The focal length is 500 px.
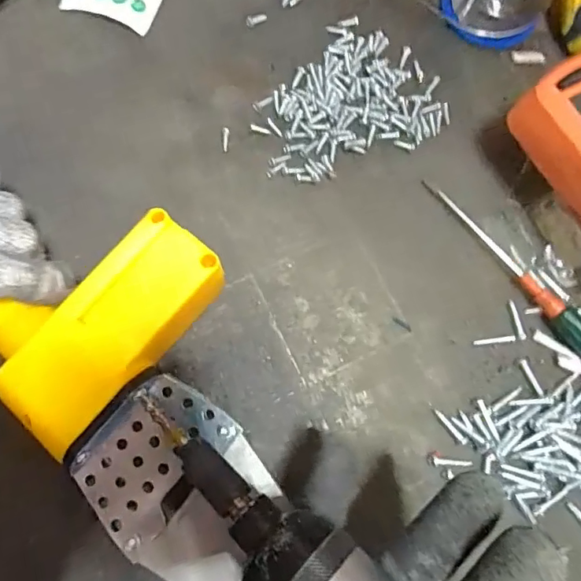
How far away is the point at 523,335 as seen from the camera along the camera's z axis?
303 mm

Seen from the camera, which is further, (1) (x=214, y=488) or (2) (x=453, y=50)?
(2) (x=453, y=50)

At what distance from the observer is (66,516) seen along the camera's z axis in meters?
0.251

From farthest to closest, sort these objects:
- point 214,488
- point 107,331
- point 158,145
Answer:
point 158,145
point 107,331
point 214,488

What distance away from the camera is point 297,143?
0.305 m

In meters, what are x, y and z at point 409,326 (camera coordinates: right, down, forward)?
(0.065, 0.019, 0.298)

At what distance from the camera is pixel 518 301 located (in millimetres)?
306

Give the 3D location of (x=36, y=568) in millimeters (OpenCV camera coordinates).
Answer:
(-124, 135, 241)

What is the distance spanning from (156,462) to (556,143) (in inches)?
9.65

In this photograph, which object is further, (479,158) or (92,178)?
(479,158)

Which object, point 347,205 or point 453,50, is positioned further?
point 453,50

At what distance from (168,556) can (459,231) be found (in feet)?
0.752

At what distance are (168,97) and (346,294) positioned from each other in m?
0.161

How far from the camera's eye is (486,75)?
33.9cm

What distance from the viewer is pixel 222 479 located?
195mm

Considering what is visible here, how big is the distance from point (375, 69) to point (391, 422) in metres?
0.212

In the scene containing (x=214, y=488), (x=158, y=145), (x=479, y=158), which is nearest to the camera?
(x=214, y=488)

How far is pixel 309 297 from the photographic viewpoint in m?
0.292

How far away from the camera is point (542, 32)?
0.345 meters

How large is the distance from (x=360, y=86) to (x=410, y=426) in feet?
0.667

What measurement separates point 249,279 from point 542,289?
0.160 metres

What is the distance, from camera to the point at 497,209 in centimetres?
31.7

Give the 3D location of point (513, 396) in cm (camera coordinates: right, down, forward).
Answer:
(11.7, 5.5, 29.5)
